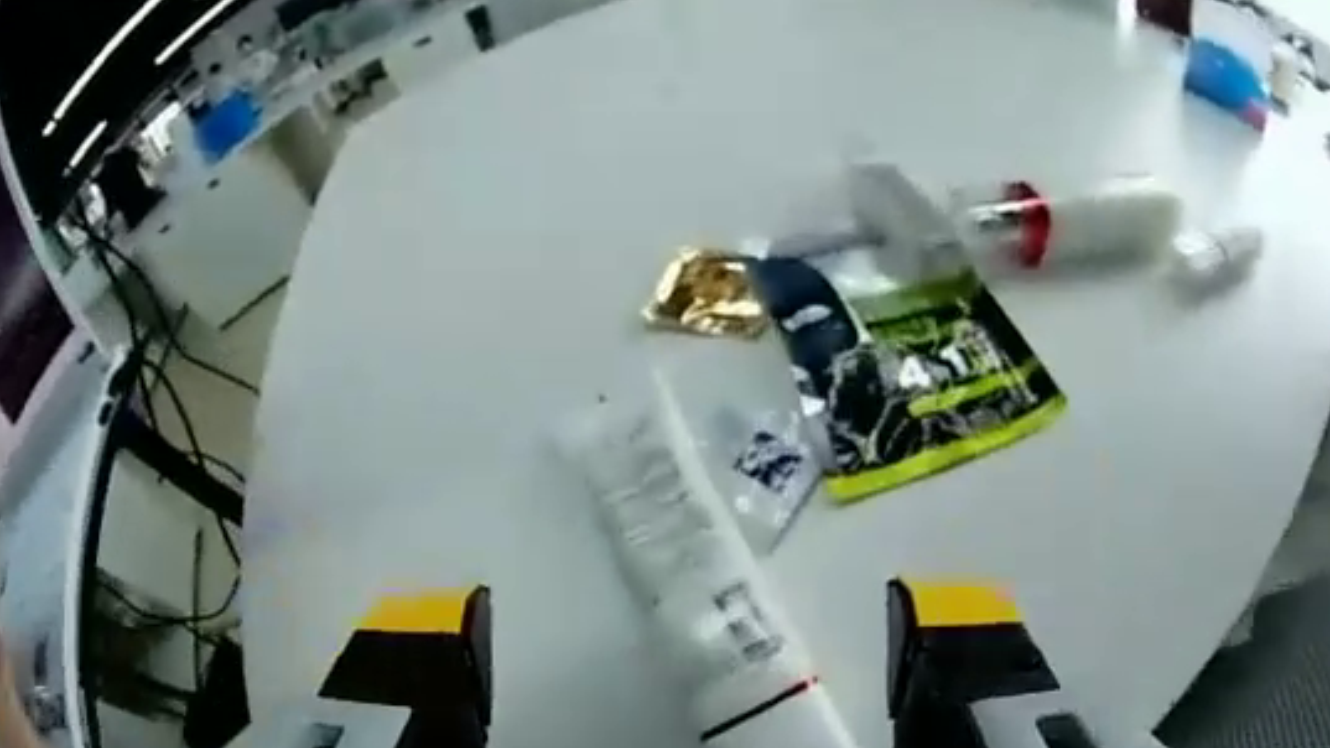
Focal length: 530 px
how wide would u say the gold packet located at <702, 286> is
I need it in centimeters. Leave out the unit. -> 5.6
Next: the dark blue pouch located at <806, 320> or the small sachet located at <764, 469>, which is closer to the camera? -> small sachet
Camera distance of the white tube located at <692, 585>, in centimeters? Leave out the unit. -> 16.0
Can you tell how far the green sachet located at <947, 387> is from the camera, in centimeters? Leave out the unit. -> 20.6
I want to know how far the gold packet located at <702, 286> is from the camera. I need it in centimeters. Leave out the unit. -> 27.9
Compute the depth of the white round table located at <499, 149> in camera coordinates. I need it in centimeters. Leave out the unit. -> 47.1
